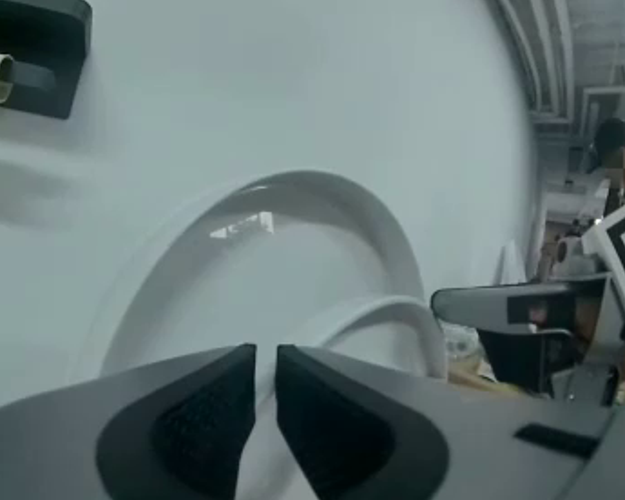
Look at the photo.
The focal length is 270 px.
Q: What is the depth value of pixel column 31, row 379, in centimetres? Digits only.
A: 22.2
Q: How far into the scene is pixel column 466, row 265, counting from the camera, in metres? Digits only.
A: 1.108
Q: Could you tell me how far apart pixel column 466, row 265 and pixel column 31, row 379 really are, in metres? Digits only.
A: 1.325
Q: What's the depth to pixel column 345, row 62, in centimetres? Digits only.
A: 47.0
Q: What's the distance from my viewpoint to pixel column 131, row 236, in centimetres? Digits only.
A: 28.3
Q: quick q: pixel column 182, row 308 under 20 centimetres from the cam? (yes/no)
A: yes
